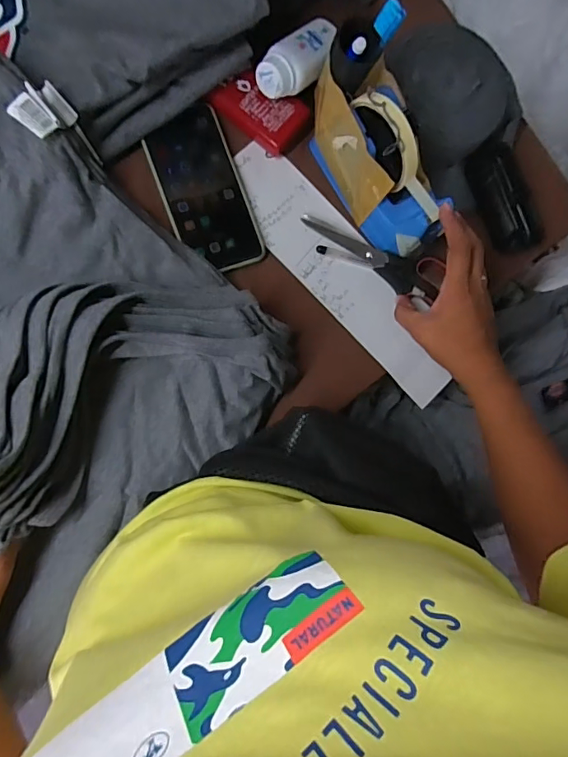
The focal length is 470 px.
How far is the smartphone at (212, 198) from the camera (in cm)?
46.4
